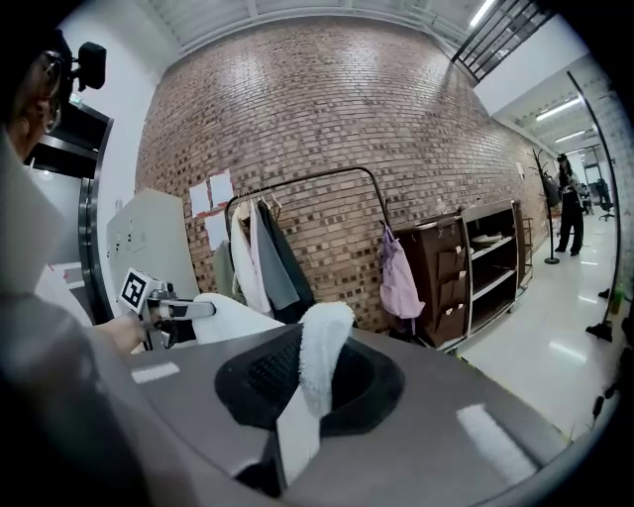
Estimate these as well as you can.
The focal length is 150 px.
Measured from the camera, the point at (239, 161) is 109.7 cm away.
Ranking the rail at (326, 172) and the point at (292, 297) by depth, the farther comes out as the rail at (326, 172).
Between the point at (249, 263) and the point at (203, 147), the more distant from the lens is the point at (203, 147).
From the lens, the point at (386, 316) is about 119.7 cm away.
